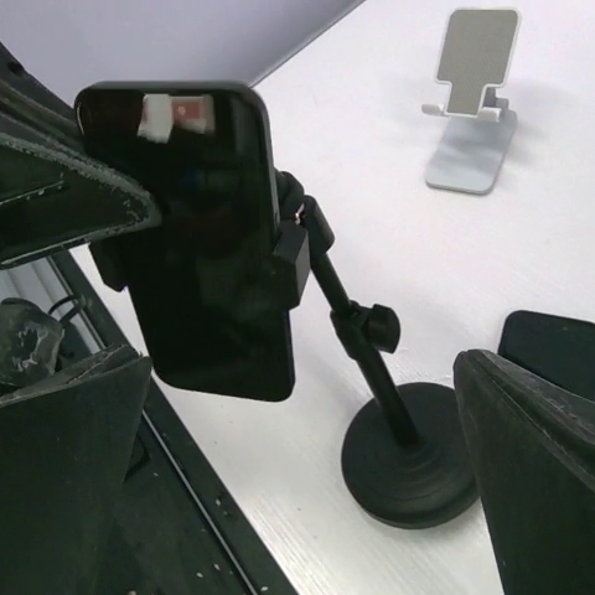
If the image centre were the origin and the x-axis pointed right, would the black clamp-type phone stand at [405, 455]'s x value be positive or negative? Answer in JSON. -> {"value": "positive"}
If this photo were printed on thin paper and viewed from the printed side, on which side would the black clamp-type phone stand at [405, 455] be: left or right? Answer in JSON. -> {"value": "right"}
